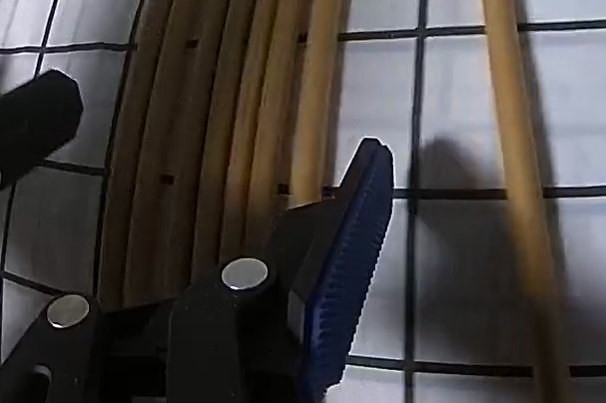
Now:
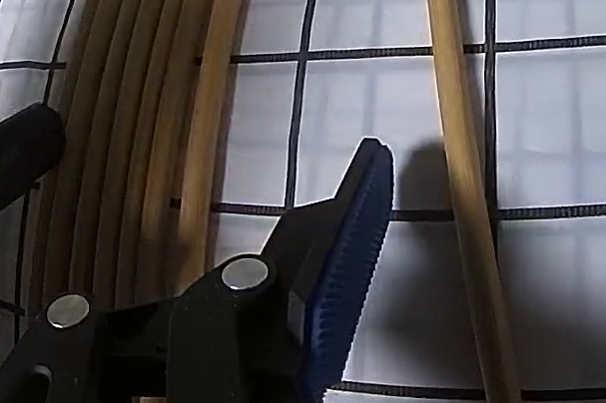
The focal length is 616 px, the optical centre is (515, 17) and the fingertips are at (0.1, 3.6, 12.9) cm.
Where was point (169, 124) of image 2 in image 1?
[272, 104]
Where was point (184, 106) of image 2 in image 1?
[290, 85]
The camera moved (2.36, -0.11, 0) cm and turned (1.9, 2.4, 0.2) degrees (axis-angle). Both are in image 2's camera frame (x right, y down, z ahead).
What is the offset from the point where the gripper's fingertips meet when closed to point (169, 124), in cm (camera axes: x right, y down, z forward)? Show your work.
Same point in image 1: (272, 104)
Lens distortion: too large to triangulate
Depth ≈ 13.8 cm
Right of the camera ≈ -8.9 cm
Down from the camera ≈ 2.7 cm
Offset = (right, down, depth) - fingertips = (-8.9, 2.7, 13.8) - (0.1, 3.6, 12.9) = (-9.0, -0.9, 0.9) cm
Between the fingers? no
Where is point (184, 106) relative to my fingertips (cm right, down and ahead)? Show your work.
Same point in image 1: (290, 85)
Lens distortion: too large to triangulate
Depth ≈ 14.3 cm
Right of the camera ≈ -8.6 cm
Down from the camera ≈ 2.3 cm
Offset = (right, down, depth) - fingertips = (-8.6, 2.3, 14.3) - (0.1, 3.6, 12.9) = (-8.7, -1.3, 1.4) cm
Between the fingers? no
